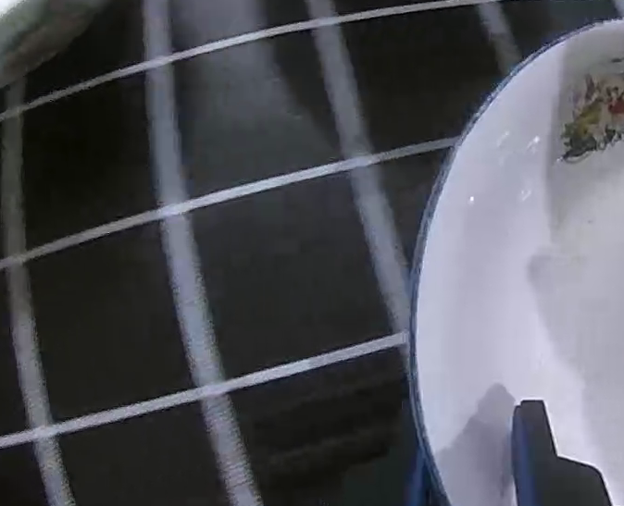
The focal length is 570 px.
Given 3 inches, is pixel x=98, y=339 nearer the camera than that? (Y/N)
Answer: N
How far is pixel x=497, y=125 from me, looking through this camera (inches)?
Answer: Around 5 inches.
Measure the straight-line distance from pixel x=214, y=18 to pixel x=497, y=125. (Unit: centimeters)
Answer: Best guess: 9 centimeters.
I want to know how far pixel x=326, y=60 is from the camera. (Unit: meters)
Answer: Roughly 0.15 meters.
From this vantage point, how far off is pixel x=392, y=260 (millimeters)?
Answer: It's about 137 millimeters away.
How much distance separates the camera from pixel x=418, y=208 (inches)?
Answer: 6 inches or so.
